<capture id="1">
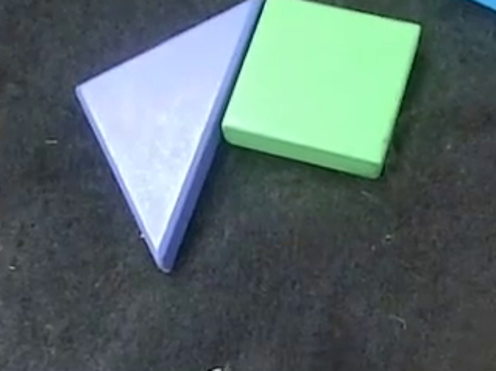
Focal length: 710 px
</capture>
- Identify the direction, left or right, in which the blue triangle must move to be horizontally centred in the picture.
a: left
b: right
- b: right
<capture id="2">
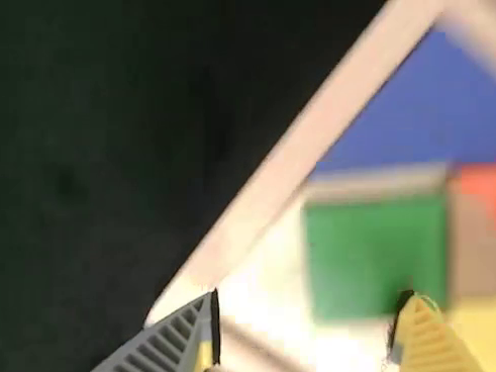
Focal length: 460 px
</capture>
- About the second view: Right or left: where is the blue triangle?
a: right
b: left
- a: right
